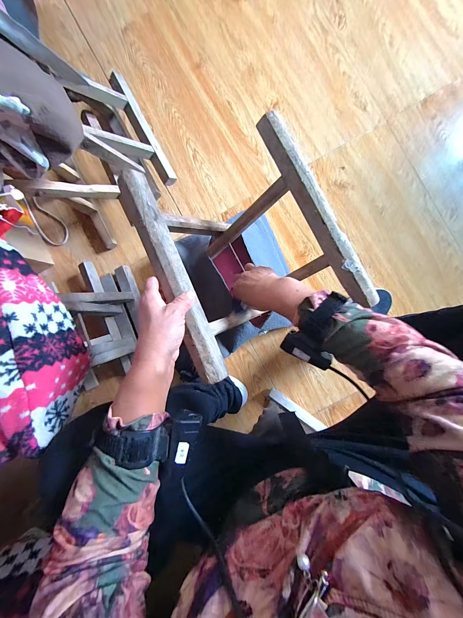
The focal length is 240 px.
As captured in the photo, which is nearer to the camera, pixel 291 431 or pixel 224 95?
pixel 291 431

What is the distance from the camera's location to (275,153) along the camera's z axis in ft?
1.213

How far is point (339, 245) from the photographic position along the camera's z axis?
1.150 ft

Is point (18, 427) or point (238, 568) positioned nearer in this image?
point (238, 568)

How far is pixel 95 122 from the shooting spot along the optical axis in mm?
637

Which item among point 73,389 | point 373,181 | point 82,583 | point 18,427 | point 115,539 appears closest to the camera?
point 82,583

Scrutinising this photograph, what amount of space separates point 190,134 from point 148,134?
0.118 meters

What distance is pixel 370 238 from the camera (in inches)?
25.79

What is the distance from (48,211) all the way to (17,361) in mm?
577

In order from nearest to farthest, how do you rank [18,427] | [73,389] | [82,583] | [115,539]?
[82,583], [115,539], [18,427], [73,389]

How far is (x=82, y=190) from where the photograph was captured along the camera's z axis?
55.8 cm

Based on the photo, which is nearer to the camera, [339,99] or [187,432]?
[187,432]

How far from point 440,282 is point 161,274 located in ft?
2.362

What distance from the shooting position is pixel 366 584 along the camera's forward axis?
6.76 inches

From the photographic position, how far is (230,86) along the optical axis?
0.684 m

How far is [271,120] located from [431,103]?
24.60 inches

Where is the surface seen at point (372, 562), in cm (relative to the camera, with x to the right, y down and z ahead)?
(10.5, 18.8, 18.1)

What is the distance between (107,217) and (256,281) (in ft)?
1.714

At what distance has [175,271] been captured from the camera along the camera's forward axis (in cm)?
33.6

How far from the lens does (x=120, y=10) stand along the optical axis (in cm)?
70.4

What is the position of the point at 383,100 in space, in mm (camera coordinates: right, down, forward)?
(411, -561, 658)

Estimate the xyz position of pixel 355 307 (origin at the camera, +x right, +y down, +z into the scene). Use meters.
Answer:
(0.149, -0.002, 0.293)

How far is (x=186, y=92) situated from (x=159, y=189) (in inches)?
11.32
